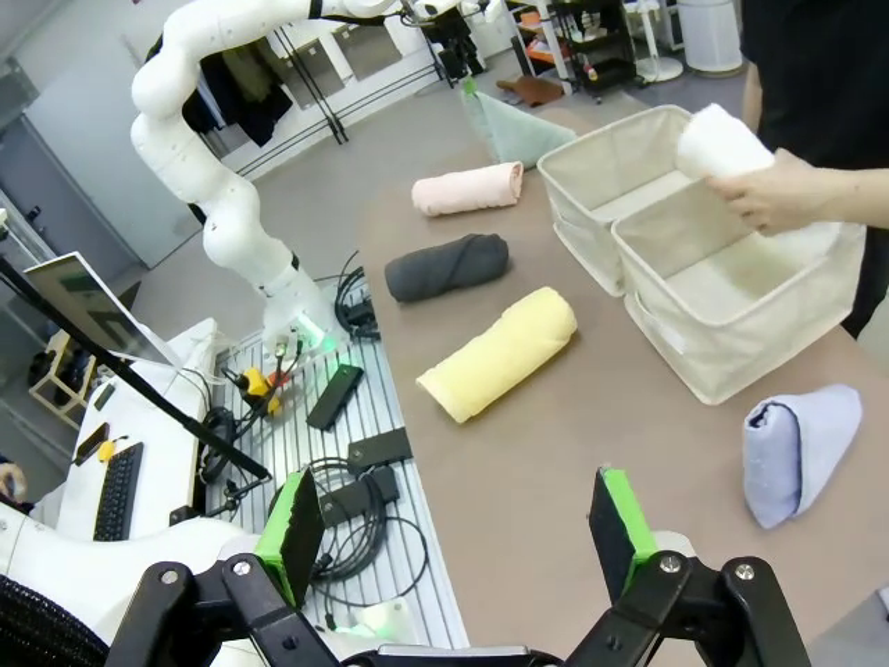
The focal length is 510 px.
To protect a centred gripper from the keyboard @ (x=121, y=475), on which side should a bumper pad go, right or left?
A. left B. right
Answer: A
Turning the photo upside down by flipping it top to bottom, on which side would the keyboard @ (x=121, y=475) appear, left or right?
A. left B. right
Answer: A
